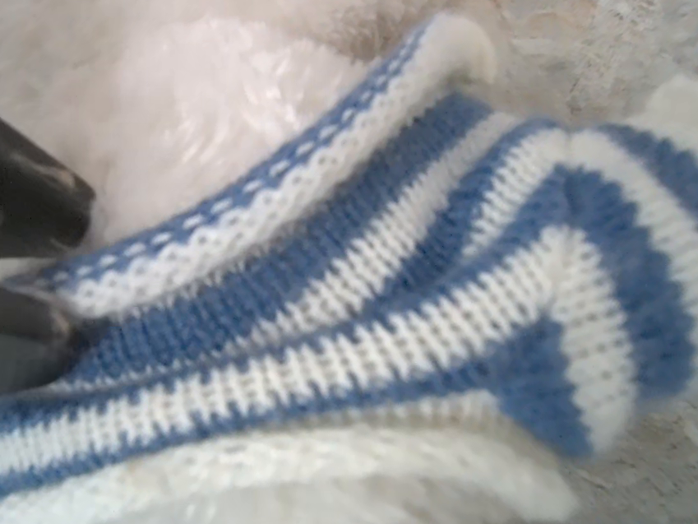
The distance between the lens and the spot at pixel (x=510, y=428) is 71 mm.
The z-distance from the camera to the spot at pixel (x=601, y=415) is 73 mm.
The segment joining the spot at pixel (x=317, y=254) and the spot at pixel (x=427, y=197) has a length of 18 mm.
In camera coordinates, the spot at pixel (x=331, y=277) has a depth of 71 mm.
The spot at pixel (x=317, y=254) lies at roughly 71 mm from the camera.
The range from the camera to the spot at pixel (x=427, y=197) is 79 mm.
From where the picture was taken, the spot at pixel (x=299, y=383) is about 64 mm away.
